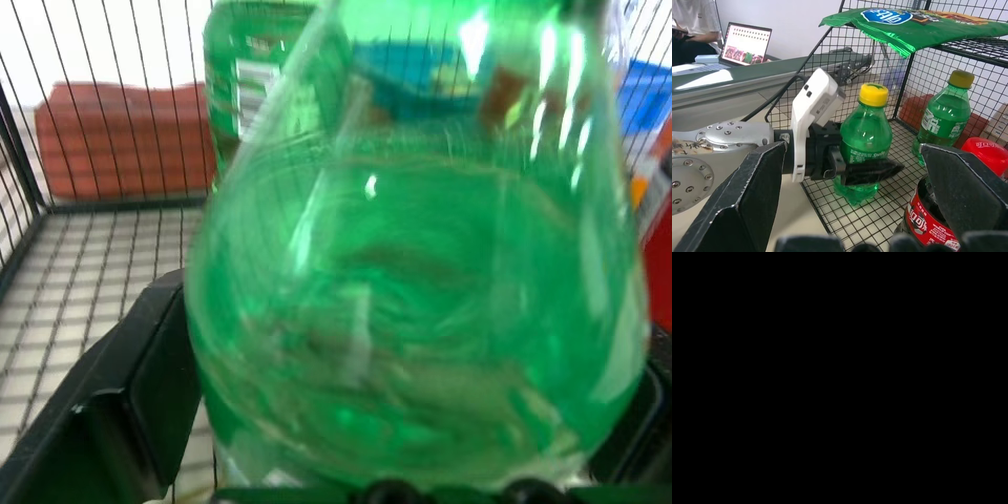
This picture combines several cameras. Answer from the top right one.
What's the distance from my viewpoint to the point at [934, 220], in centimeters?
About 16.0 centimeters.
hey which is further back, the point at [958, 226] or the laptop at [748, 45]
The laptop at [748, 45].
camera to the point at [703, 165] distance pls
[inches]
About 6.6 inches.
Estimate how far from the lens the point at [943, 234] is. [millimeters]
About 159 millimeters.
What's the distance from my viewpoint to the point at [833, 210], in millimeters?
About 269 millimeters.
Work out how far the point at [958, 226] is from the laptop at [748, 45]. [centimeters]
About 110.0 centimeters.
